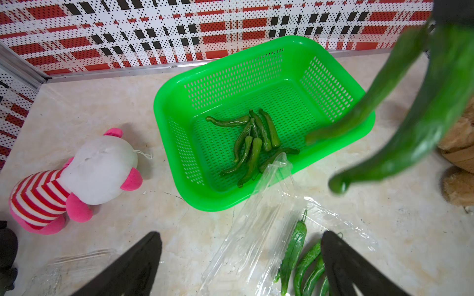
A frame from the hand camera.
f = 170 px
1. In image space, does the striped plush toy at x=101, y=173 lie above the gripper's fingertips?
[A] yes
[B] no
[A] yes
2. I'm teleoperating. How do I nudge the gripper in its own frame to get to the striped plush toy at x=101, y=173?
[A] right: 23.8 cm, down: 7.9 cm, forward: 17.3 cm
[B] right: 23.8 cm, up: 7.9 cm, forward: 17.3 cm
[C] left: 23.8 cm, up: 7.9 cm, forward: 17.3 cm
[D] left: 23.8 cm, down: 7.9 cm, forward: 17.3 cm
[D] left: 23.8 cm, down: 7.9 cm, forward: 17.3 cm
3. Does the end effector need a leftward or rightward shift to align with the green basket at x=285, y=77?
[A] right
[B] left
[A] right
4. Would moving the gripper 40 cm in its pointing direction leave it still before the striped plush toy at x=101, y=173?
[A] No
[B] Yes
[A] No
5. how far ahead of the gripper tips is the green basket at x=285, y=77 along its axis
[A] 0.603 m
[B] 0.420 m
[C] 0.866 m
[B] 0.420 m
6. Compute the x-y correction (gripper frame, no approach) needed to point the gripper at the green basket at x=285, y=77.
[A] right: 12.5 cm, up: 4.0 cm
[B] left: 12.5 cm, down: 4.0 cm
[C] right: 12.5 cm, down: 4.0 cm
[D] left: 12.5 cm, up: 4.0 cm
[A] right: 12.5 cm, up: 4.0 cm
